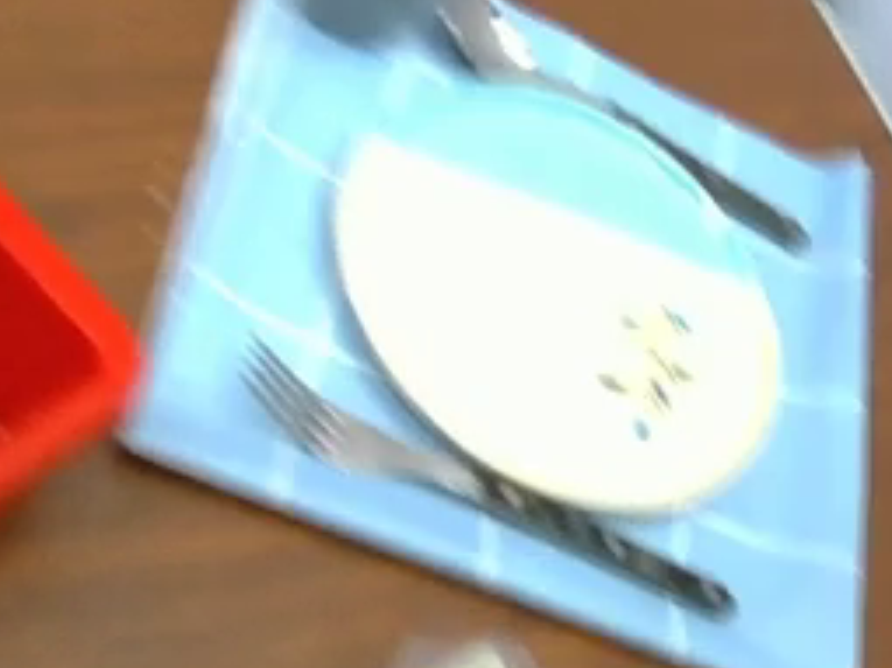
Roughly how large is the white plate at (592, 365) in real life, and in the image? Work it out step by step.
Real span: about 19.6 cm
Edges: (447, 118), (679, 509)
Span in pixels = sqrt((679 - 447)^2 + (509 - 118)^2) = 455 px
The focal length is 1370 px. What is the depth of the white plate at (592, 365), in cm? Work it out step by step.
Distance from the camera = focal length * real span / span in pixels = 1370 * 19.6 / 455 = 59.0 cm
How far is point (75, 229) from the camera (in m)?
0.50
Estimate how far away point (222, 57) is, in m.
0.57
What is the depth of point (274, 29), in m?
0.58
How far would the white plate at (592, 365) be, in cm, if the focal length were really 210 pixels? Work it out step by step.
Distance from the camera = focal length * real span / span in pixels = 210 * 19.6 / 455 = 9.0 cm
